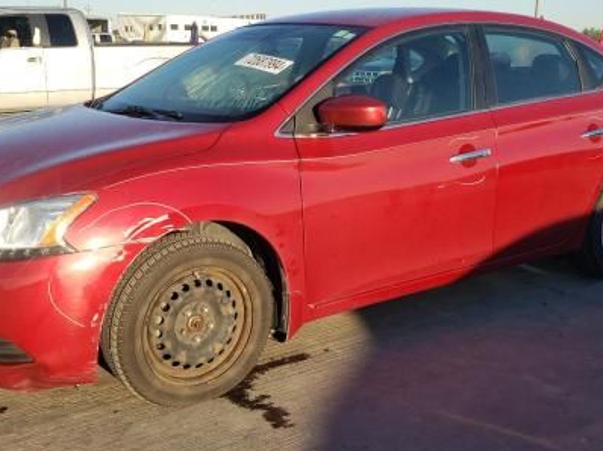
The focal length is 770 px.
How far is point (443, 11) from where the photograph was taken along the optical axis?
14.0 feet

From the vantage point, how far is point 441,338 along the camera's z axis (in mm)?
4084

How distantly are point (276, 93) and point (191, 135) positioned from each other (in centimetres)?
53

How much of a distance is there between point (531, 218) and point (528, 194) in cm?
16

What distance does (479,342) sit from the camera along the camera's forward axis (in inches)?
159

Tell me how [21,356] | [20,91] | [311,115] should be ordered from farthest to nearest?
[20,91] > [311,115] > [21,356]

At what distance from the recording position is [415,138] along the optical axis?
3797 mm

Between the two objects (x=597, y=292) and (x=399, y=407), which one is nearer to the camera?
(x=399, y=407)

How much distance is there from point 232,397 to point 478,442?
1.06m

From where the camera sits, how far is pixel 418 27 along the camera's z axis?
160 inches

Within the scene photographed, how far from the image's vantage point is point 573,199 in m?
4.56

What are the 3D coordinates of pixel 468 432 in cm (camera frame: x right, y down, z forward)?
(67, 83, 314)

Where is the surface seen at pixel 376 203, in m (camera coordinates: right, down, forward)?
(0.35, -0.10, 3.63)

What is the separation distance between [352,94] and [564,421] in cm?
170

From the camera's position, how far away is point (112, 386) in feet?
11.6

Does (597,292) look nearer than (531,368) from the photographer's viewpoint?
No

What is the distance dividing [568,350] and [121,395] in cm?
221

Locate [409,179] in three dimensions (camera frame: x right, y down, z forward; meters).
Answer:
(0.52, -0.22, 3.73)

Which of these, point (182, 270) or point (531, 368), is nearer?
point (182, 270)

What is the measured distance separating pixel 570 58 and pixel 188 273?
2891 mm

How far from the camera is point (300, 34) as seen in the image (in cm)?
414

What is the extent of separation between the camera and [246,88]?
382cm

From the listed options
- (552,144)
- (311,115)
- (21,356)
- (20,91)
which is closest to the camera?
(21,356)
